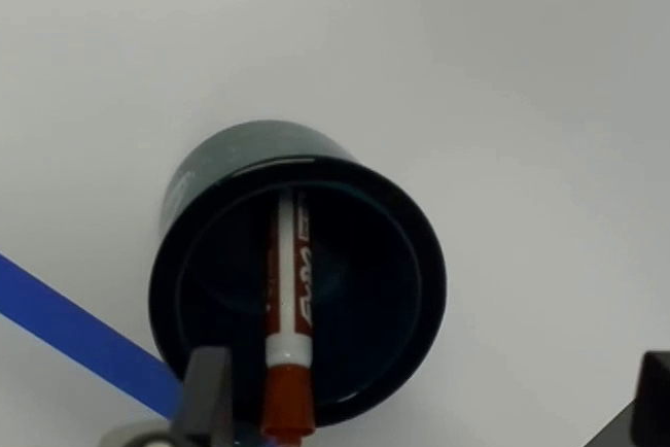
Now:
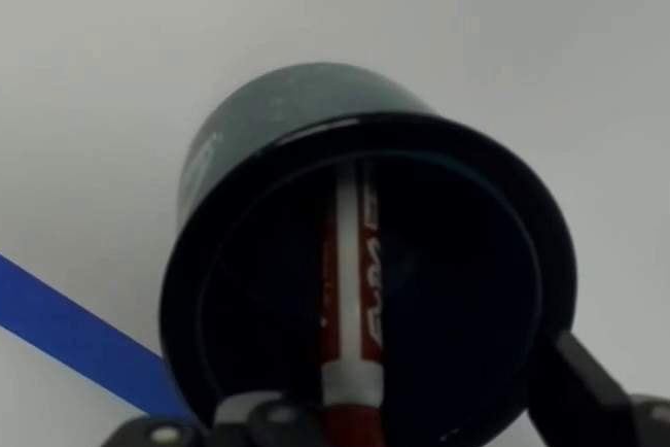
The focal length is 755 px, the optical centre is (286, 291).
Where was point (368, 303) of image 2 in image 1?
[301, 293]
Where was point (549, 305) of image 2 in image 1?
[427, 289]
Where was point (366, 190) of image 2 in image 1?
[300, 211]
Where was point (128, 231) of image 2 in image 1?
[121, 247]
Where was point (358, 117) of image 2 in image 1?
[288, 158]
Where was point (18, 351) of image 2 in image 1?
[31, 345]
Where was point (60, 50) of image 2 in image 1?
[72, 110]
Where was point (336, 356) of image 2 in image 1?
[277, 331]
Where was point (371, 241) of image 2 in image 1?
[303, 249]
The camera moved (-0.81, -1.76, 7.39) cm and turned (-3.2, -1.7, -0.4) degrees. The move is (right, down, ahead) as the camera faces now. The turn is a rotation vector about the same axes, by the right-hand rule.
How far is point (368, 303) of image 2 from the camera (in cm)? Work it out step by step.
In image 1: (301, 293)
Lens distortion: small
Without the rotation = (301, 293) rotated by (3.2, 1.7, 0.4) degrees = (324, 251)
Disparity in y = 251 - 303 = -52 px
Pixels from centre = 251 - 291 = -40 px
Depth = (focal length * move down - pixels from centre * move ahead) / disparity = (755 * (-1.76) - (-40) * 7.39) / (-52) = (-1328.8 - (-295.6)) / (-52) = -1033.2 / (-52) = 19.9 cm
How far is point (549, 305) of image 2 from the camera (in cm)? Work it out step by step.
In image 1: (427, 289)
Lens distortion: small
Without the rotation = (427, 289) rotated by (3.2, 1.7, 0.4) degrees = (451, 248)
Disparity in x = 451 - 549 = -98 px
Pixels from centre = 451 - 286 = 165 px
Depth = (focal length * move right - pixels from centre * move ahead) / disparity = (755 * (-0.81) - 165 * 7.39) / (-98) = (-611.55 - 1219.35) / (-98) = -1830.9 / (-98) = 18.7 cm
